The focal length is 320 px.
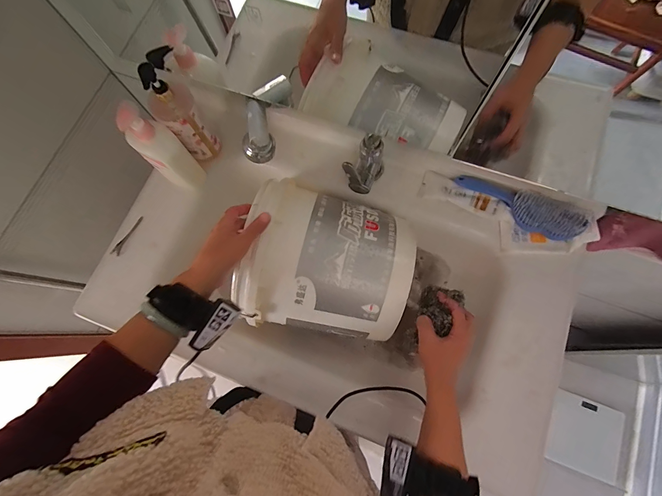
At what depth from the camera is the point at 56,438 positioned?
0.323 metres

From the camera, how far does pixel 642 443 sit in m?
1.209

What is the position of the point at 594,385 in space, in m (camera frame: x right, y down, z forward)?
(1.168, 0.609, 1.402)

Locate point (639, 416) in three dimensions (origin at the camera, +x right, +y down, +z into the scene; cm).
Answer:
(122.0, 66.9, 125.4)

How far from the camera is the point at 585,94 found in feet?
2.013

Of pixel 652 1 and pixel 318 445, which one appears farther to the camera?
pixel 652 1

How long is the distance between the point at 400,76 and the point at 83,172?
767mm

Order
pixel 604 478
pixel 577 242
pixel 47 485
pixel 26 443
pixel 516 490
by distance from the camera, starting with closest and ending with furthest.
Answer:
pixel 47 485 → pixel 26 443 → pixel 516 490 → pixel 577 242 → pixel 604 478

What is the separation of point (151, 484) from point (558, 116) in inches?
33.01

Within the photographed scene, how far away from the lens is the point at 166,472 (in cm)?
23.4

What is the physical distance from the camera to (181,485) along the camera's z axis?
235 millimetres

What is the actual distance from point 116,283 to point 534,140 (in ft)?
2.778

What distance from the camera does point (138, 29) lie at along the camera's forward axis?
76.8 cm

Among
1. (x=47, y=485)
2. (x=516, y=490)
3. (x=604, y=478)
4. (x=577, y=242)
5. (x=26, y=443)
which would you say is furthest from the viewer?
(x=604, y=478)

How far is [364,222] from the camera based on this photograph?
1.668ft

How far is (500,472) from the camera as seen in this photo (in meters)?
0.478

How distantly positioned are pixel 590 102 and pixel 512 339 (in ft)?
1.584

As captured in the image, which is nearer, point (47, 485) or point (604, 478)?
point (47, 485)

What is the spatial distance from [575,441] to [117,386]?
161.8 cm

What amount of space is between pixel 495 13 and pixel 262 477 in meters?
0.865

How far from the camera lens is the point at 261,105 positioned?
1.474 ft

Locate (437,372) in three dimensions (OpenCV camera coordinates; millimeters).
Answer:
(145, 168, 428)
